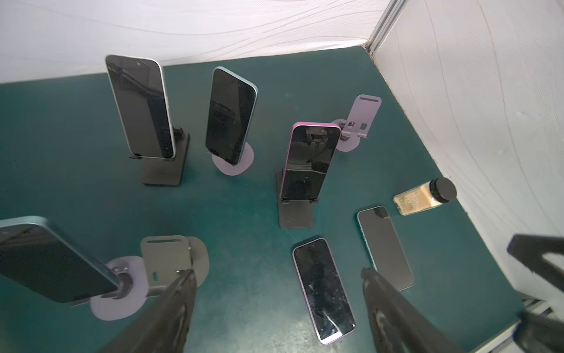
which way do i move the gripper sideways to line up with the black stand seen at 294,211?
right
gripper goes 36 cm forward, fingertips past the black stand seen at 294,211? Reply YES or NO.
YES
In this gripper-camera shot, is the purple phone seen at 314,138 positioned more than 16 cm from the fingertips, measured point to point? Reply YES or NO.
YES
